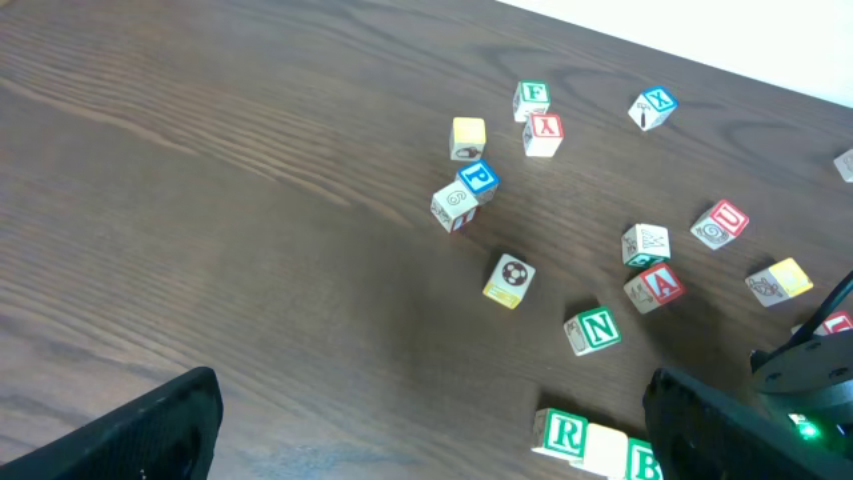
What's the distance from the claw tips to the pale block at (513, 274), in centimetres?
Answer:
27.1 centimetres
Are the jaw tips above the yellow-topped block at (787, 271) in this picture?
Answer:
No
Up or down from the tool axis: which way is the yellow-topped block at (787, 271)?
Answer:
Down
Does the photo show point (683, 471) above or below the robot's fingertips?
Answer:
Below
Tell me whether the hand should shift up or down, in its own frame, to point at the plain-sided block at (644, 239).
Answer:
Down
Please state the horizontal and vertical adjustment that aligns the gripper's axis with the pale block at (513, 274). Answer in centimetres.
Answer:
Right 6.9 centimetres / down 11.0 centimetres
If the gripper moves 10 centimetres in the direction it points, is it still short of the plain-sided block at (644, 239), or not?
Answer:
Yes
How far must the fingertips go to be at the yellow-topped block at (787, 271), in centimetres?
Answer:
42.7 centimetres
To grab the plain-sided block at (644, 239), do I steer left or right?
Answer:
Right
